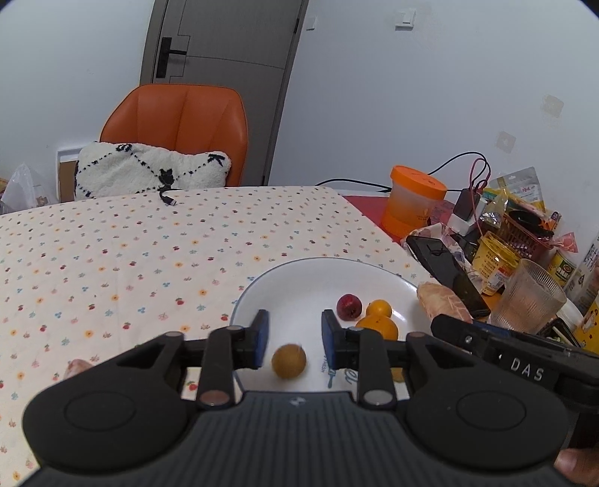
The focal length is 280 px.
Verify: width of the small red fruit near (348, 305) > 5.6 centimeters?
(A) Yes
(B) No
B
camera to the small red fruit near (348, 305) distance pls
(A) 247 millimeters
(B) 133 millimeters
A
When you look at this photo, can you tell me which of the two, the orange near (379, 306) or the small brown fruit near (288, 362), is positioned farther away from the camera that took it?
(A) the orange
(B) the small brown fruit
A
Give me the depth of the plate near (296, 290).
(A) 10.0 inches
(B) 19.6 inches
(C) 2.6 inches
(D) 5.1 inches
A
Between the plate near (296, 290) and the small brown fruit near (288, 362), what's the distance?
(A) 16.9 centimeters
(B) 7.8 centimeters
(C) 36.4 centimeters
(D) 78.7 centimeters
B
